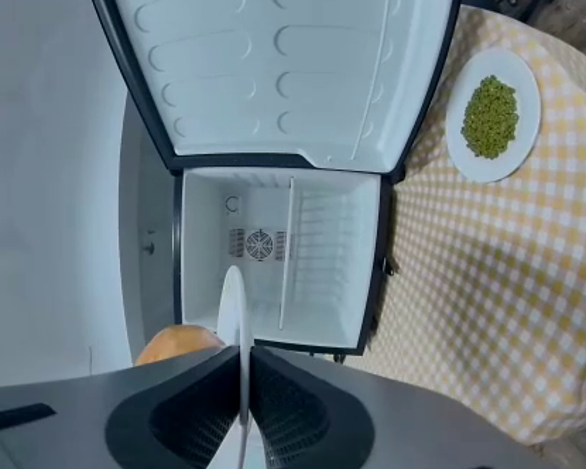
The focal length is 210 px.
Question: Compute the depth of the spot at pixel (x=230, y=112) in camera coordinates. Use a full sentence.
Answer: As far as I can tell, the spot at pixel (x=230, y=112) is 11.7 inches from the camera.

Question: Answer this for the image: the spot at pixel (x=209, y=151) closer to the camera than the spot at pixel (x=92, y=297)?
Answer: Yes.

Question: What's the depth of the spot at pixel (x=189, y=276) in this frame? Use a full sentence.
Answer: The distance from the camera to the spot at pixel (x=189, y=276) comes out to 18.3 inches.

